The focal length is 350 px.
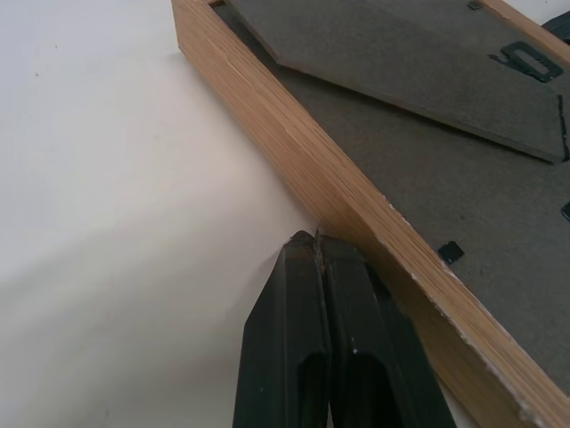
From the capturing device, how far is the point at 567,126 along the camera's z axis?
12.5 centimetres

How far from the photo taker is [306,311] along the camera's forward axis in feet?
0.205

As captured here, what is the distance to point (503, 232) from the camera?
100 millimetres

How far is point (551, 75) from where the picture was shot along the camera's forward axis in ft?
0.473

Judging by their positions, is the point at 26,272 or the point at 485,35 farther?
the point at 485,35

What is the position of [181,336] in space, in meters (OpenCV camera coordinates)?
(-0.026, 0.031, 0.089)

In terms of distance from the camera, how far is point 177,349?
8.7 centimetres

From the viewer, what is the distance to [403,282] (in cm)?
7.9

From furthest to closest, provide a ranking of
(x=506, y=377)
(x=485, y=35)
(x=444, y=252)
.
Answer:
(x=485, y=35), (x=444, y=252), (x=506, y=377)

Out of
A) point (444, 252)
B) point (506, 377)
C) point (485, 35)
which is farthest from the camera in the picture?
point (485, 35)

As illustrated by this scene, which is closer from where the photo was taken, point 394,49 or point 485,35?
point 394,49

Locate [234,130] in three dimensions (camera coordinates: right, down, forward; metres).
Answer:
(-0.017, -0.030, 0.122)

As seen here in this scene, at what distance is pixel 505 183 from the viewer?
0.111 meters

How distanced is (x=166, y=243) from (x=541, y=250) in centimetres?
10.6

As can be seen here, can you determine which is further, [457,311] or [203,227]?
[203,227]

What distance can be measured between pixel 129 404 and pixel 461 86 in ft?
0.455

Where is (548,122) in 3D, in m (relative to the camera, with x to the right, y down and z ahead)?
(0.095, -0.034, 0.125)

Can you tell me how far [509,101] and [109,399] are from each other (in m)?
0.157

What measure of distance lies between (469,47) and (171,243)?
0.149 metres

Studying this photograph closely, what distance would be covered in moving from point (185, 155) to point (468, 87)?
10.0cm

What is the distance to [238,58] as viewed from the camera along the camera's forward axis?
0.329ft

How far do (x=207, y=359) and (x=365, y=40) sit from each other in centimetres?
10.8

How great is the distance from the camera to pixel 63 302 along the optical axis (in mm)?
89
